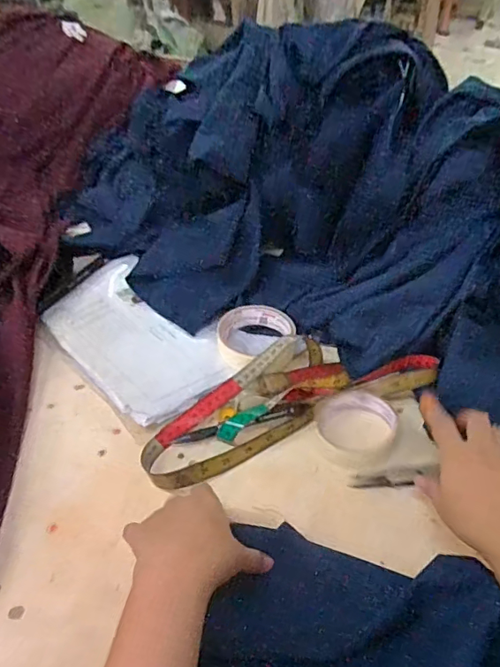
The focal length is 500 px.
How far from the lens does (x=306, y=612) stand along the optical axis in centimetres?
32.1

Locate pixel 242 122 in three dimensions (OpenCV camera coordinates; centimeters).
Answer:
(0.1, -25.0, 74.5)

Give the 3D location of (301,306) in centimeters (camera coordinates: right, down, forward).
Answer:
(6.4, -2.4, 61.0)

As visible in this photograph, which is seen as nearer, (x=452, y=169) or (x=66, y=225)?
(x=452, y=169)

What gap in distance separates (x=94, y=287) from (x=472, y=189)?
1.550 ft

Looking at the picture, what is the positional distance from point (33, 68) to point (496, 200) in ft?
2.792

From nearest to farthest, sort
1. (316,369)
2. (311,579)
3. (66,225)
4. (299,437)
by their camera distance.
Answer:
(311,579) → (299,437) → (316,369) → (66,225)

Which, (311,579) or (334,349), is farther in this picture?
(334,349)

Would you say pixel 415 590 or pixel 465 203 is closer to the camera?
pixel 415 590

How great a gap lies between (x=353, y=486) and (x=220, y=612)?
17.3 cm

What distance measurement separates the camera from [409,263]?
56.7 centimetres

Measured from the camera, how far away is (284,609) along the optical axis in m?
0.325

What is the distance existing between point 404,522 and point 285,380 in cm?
18.9

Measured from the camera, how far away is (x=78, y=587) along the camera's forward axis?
398 mm

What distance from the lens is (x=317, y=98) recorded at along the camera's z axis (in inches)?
28.88

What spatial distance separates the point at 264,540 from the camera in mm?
375

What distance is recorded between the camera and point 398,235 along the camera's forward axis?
1.928ft

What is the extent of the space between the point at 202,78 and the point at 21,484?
75.3cm

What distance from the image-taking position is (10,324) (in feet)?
2.100

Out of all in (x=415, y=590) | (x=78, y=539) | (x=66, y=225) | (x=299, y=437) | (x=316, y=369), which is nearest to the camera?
(x=415, y=590)

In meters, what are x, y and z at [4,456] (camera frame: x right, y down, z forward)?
(-0.233, 0.125, 0.507)

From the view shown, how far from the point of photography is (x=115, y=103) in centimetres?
105.5

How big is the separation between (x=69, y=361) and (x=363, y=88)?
1.592 feet
